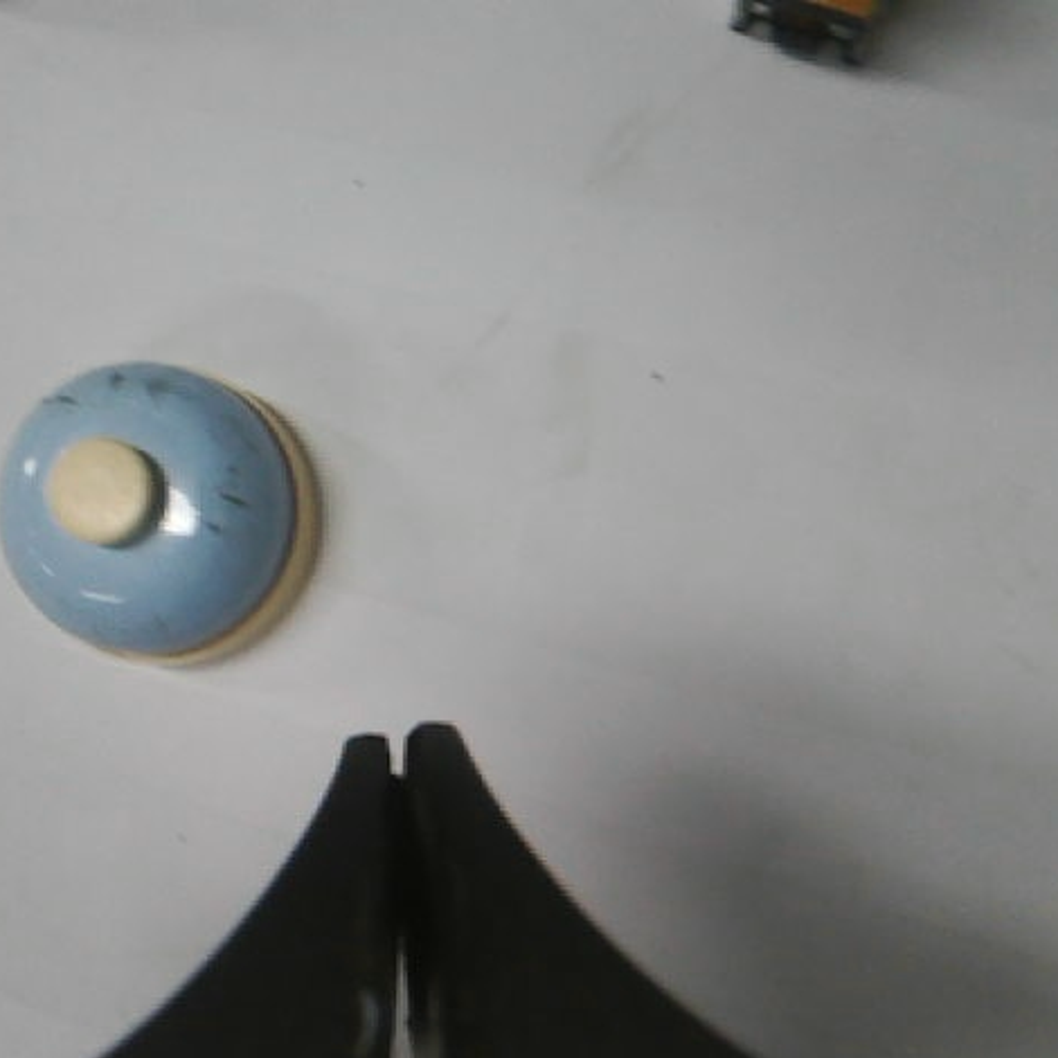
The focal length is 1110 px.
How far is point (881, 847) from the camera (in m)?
0.22
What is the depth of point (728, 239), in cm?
24.5
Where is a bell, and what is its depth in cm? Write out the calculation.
Location: (149, 514)
Endpoints: (8, 456), (306, 571)
Span in the image = sqrt((306 - 8)**2 + (571 - 456)**2) = 319 px
Real span ~ 6.5 cm
Distance = focal length * real span / span in the image = 1110 * 6.5 / 319 = 22.6 cm
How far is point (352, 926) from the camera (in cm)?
7.8
